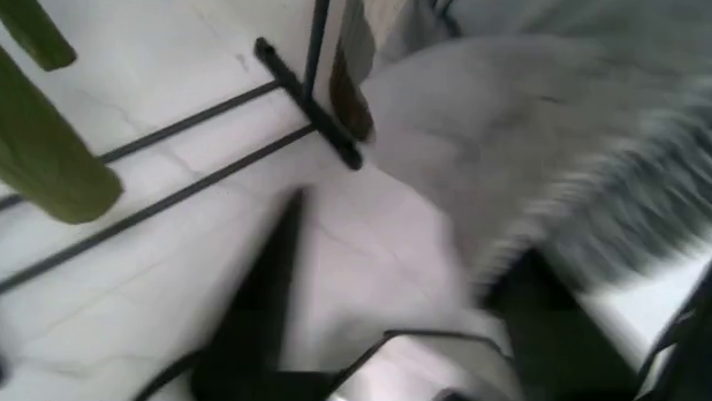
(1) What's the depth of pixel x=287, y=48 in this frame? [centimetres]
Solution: About 94.3 cm.
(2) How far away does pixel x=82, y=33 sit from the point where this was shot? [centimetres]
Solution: About 83.2 cm.
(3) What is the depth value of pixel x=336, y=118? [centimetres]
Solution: About 88.0 cm.
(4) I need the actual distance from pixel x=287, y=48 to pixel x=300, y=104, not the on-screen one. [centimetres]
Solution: About 18.3 cm.
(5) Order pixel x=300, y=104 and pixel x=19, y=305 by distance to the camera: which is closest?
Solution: Pixel x=19, y=305.
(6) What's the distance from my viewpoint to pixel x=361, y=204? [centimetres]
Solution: About 81.9 cm.
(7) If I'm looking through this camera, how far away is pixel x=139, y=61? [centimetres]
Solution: About 83.2 cm.
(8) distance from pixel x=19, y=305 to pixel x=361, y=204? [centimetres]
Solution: About 62.5 cm.
